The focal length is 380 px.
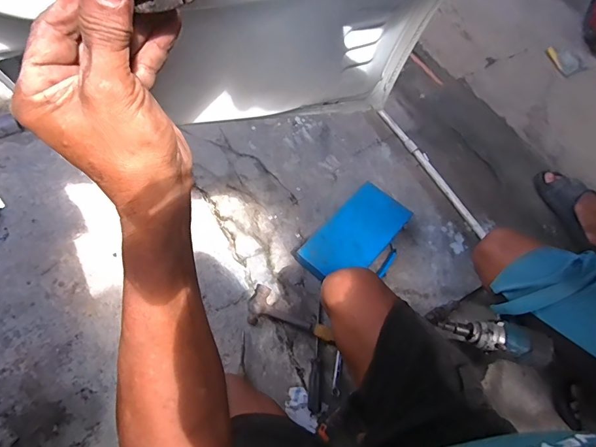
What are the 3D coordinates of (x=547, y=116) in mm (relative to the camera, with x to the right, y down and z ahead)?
(800, -345, 1287)

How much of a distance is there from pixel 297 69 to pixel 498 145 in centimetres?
103.1

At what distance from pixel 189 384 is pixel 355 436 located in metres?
0.611

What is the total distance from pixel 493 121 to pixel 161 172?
1308 millimetres

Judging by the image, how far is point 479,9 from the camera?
1.564m

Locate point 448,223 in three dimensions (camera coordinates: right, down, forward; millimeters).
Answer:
(404, 1, 1060)

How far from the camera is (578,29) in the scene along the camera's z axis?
5.022 ft

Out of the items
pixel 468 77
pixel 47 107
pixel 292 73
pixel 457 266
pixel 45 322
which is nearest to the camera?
pixel 47 107

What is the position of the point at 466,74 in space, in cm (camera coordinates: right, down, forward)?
(58.7, -52.2, 137.6)

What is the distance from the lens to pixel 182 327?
25.6cm

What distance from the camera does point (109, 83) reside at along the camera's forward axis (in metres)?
0.181

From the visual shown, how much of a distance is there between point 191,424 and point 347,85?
0.373 m

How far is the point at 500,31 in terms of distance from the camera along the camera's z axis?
1538mm

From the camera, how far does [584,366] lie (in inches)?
25.49

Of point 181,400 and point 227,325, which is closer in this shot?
point 181,400

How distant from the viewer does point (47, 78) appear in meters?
0.185

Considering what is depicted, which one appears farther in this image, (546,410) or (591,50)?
(591,50)

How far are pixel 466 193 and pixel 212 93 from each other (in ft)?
3.192

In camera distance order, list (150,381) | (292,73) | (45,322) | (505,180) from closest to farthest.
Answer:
1. (150,381)
2. (292,73)
3. (45,322)
4. (505,180)

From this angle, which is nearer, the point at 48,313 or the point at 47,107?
the point at 47,107

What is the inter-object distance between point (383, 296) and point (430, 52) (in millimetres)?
1148

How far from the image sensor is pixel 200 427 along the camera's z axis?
27.0 centimetres

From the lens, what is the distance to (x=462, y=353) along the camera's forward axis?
77.9 centimetres
